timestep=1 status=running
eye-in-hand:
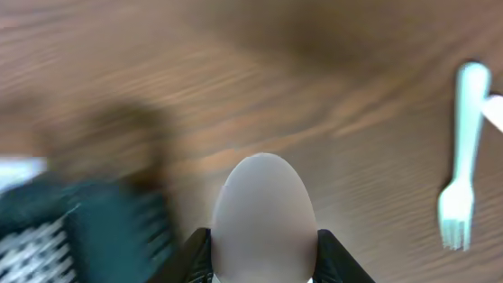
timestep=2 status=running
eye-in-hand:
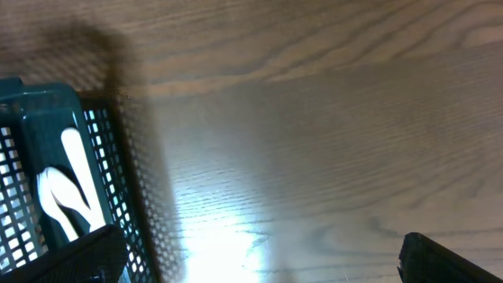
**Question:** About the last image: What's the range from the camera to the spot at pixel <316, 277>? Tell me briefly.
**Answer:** Approximately 14.3 inches.

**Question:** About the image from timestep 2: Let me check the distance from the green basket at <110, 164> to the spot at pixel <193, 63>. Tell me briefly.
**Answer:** Roughly 5.4 inches in a straight line.

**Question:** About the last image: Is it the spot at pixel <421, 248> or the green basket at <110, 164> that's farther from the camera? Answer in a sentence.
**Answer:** The green basket at <110, 164> is the more distant one.

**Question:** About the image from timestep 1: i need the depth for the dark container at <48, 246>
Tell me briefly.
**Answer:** About 10.6 inches.

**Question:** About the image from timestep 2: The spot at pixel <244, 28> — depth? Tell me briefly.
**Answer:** 12.4 inches or so.

